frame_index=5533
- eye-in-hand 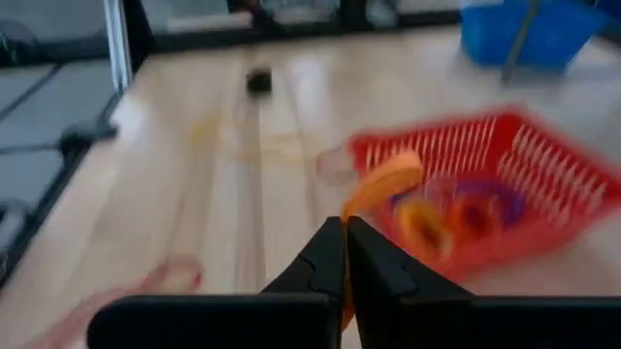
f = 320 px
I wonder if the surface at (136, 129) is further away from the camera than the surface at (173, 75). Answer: No
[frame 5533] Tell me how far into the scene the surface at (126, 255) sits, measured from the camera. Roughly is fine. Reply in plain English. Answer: Somewhere near 24 cm.
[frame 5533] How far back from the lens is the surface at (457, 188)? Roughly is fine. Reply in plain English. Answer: Its depth is about 26 cm.
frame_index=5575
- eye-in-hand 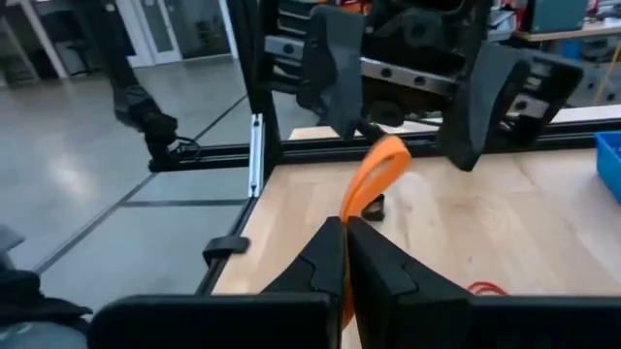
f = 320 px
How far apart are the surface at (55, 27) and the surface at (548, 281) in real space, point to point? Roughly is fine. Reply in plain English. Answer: Approximately 701 cm.
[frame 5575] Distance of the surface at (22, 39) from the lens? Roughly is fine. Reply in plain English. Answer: It's 505 cm away.
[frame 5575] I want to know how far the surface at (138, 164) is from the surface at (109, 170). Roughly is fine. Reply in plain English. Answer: That's roughly 26 cm.
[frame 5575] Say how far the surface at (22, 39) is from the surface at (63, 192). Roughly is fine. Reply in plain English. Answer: Around 433 cm.
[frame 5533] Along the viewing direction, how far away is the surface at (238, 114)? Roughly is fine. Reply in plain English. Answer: Looks like 38 cm.
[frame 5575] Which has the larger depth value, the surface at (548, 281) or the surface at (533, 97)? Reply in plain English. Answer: The surface at (548, 281) is further.
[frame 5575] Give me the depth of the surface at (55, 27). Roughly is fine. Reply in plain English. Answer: Approximately 510 cm.
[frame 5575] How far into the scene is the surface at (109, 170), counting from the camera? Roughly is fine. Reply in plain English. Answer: Depth: 282 cm.
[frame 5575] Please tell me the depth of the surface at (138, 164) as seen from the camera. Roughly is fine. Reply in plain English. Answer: I'd estimate 285 cm.
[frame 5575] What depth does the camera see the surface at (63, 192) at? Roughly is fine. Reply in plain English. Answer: It's 255 cm away.
